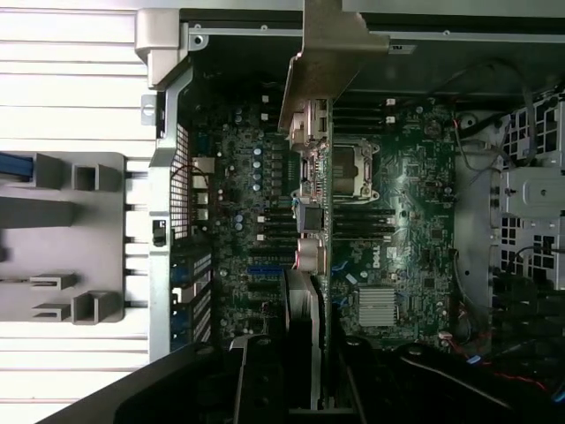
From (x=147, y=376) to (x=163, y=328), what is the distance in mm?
186

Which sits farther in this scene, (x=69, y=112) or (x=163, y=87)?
(x=69, y=112)

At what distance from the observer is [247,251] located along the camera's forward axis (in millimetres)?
408

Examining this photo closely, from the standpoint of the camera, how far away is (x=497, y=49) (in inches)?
11.14

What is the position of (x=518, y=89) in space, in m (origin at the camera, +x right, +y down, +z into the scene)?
(0.251, -0.134, 0.364)

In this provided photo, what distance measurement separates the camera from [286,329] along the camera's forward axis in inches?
4.91

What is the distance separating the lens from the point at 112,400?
76 millimetres

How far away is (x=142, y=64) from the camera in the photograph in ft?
1.386

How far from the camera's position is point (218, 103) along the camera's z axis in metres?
0.405

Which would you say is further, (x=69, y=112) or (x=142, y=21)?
(x=69, y=112)

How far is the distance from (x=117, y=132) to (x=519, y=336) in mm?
497

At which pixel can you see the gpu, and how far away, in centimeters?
(304, 300), 12.9 centimeters

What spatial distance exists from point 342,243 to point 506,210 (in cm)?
16.9

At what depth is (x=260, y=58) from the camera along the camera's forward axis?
31.5 cm

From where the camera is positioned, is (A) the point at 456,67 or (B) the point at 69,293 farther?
(B) the point at 69,293

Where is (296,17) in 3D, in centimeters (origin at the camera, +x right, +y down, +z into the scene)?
(1.1, -14.9, 25.8)

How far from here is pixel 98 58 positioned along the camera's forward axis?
42.2 centimetres

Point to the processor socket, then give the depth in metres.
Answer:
[349,168], 0.405 metres

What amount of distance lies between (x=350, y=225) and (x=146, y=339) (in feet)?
0.933
